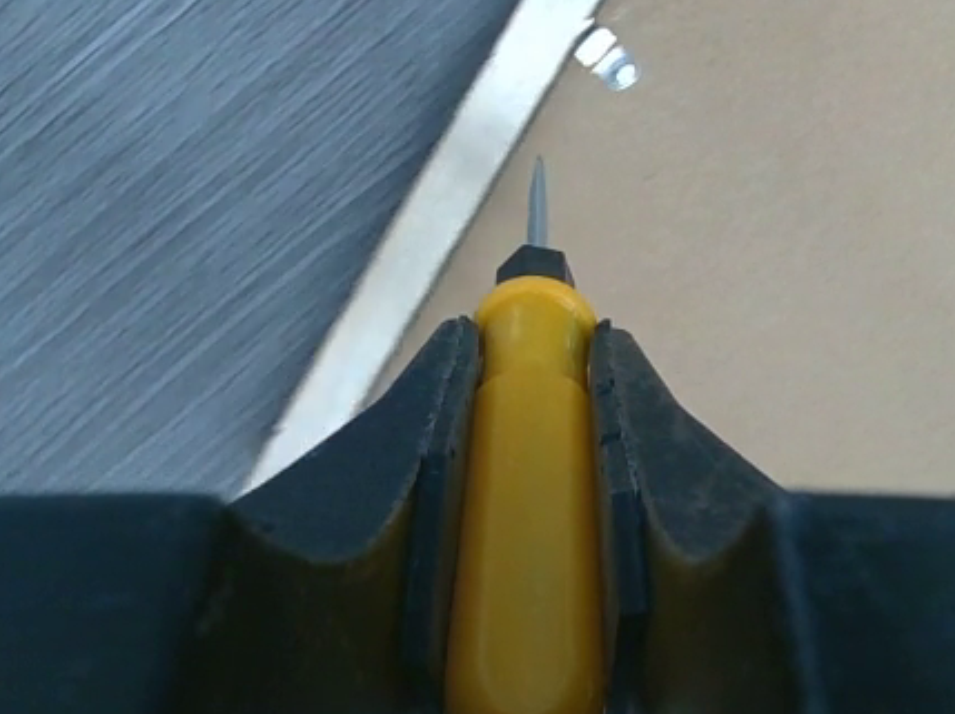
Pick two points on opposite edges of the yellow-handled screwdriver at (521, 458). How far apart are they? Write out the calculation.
True size ~ 1.1 cm
Endpoints: (468, 458), (593, 458)
Apparent size = 593 - 468 = 125 px
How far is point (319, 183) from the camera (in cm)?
24.3
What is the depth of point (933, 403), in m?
0.251
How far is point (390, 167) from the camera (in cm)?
24.3
